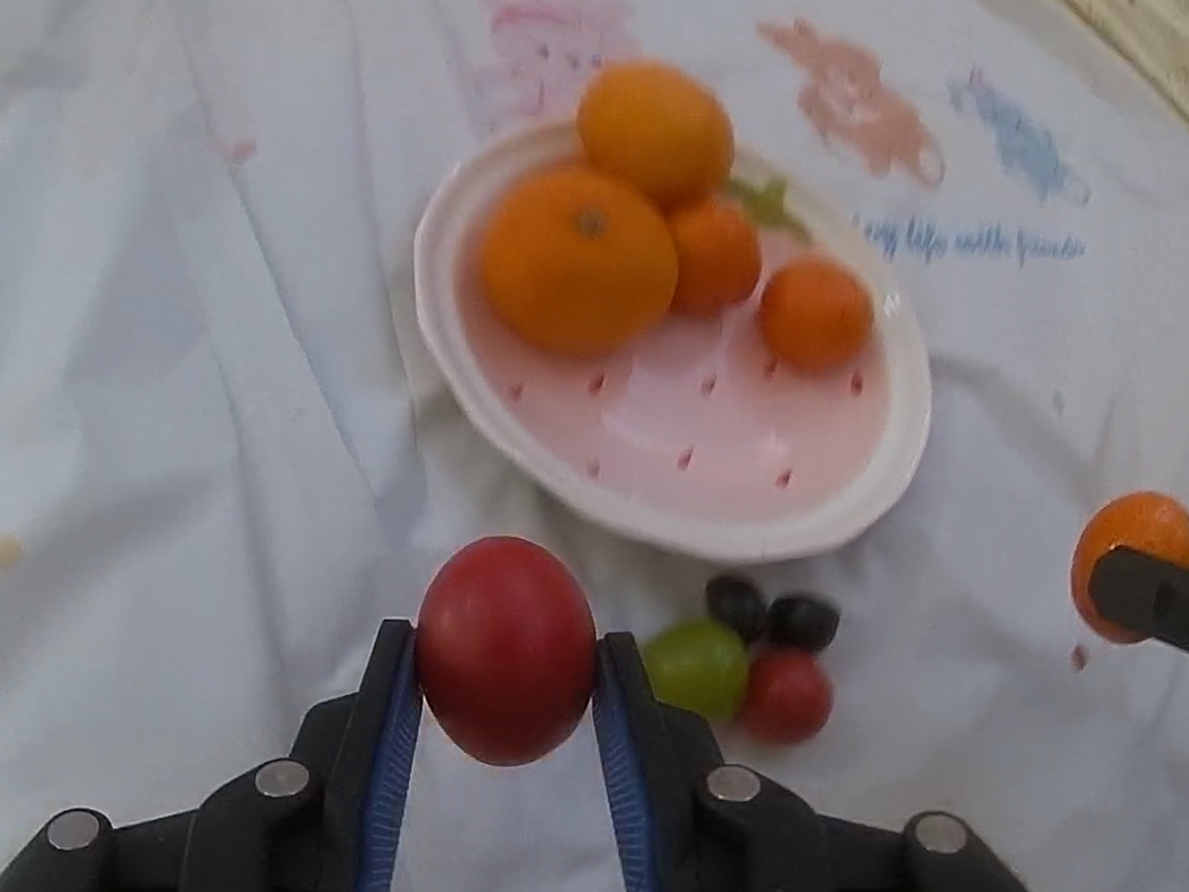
further back: the white cloth near (104, 443) or the red tomato near (502, 618)	the white cloth
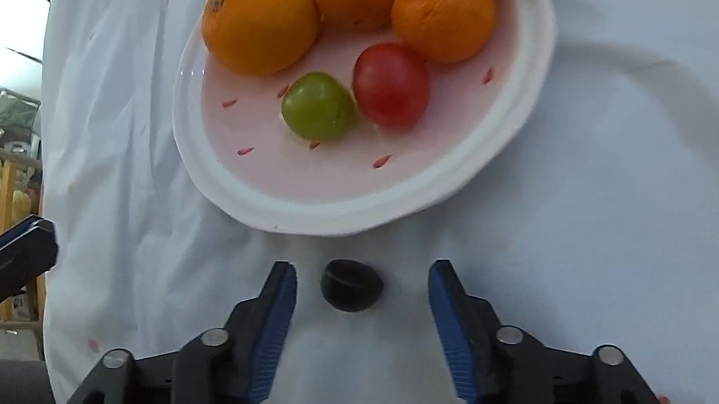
further back: the red fruit near (391, 80) or the plate near (283, 184)	the plate
